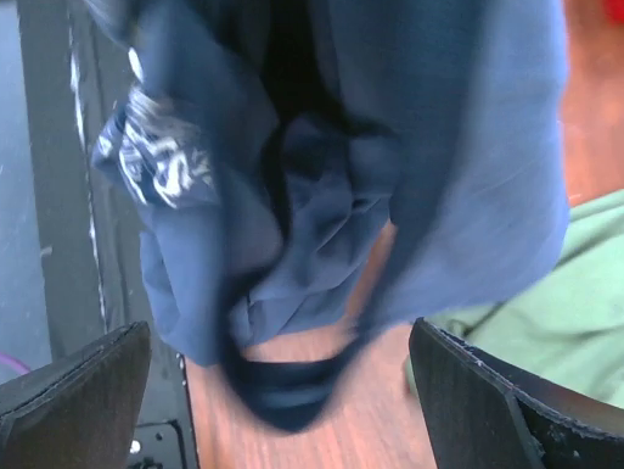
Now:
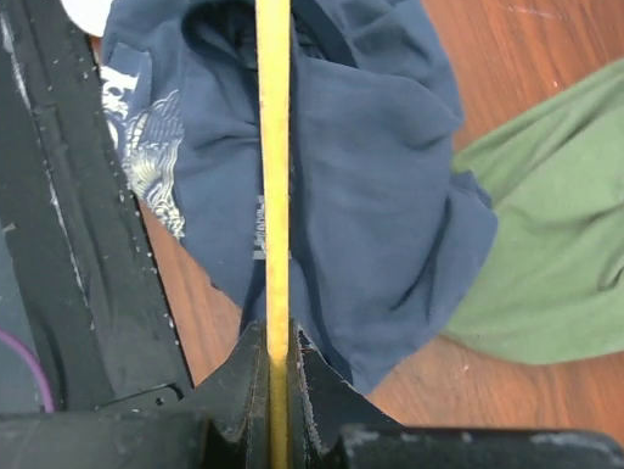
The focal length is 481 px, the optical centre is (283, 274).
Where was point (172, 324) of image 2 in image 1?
[182, 365]
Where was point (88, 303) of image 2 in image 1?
[107, 333]
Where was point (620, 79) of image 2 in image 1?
out of view
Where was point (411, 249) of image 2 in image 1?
hidden
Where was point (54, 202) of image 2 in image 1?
[91, 233]
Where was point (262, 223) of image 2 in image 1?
hidden
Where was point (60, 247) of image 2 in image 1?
[90, 277]
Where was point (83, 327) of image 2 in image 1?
hidden
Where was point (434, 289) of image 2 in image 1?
hidden
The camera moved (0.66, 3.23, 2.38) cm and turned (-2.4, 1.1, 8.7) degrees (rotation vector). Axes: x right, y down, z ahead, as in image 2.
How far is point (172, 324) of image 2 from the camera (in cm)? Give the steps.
Same point in image 1: (182, 365)
Lens distortion: small
Corrected for the turn = (182, 365) rotated by (2.4, -1.1, -8.7) degrees = (187, 360)
Shift in y = 360 - 324 = 36 px
Pixels from centre = 360 - 274 = 86 px
Depth = (focal length * move down - pixels from centre * move ahead) / shift = (481 * 3.23 - 86 * 2.38) / 36 = (1553.63 - 204.68) / 36 = 1348.95 / 36 = 37.5 cm
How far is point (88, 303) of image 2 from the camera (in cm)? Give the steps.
Same point in image 1: (107, 333)
Lens distortion: small
Corrected for the turn = (107, 333) rotated by (2.4, -1.1, -8.7) degrees = (107, 340)
Shift in y = 340 - 303 = 37 px
Pixels from centre = 340 - 274 = 66 px
Depth = (focal length * move down - pixels from centre * move ahead) / shift = (481 * 3.23 - 66 * 2.38) / 37 = (1553.63 - 157.08) / 37 = 1396.55 / 37 = 37.7 cm
